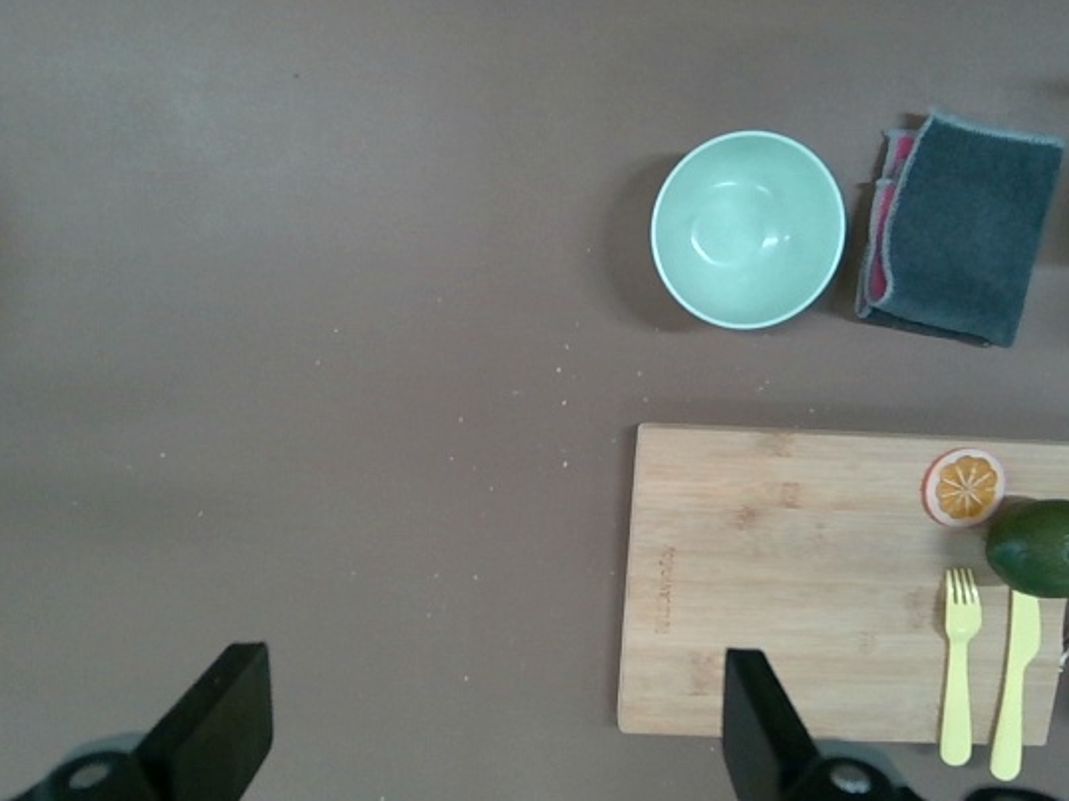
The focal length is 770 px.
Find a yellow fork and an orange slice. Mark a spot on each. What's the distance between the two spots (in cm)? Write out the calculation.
Yellow fork: pixel (962, 617), depth ≈ 54.9 cm
Orange slice: pixel (962, 491), depth ≈ 53.8 cm
Difference across the image ≈ 9.2 cm
Depth difference = 54.9 − 53.8 = 1.1 cm
Distance = √(difference across the image² + depth difference²) = √(9.2² + 1.1²) = 9.3 cm
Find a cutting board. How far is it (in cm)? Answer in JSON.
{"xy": [791, 543], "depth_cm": 54.9}
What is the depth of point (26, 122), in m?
0.509
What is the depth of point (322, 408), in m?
0.545
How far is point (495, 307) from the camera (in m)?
0.533
